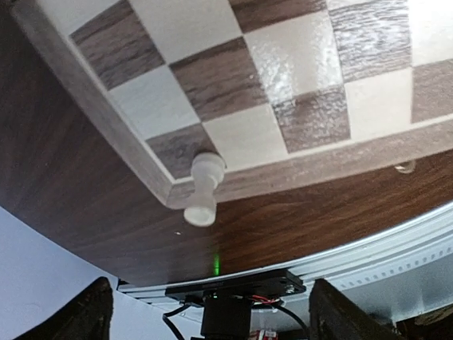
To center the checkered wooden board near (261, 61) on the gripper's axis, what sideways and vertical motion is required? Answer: right: 1.7 cm / up: 8.0 cm
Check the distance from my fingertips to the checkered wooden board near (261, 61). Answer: 8.9 cm
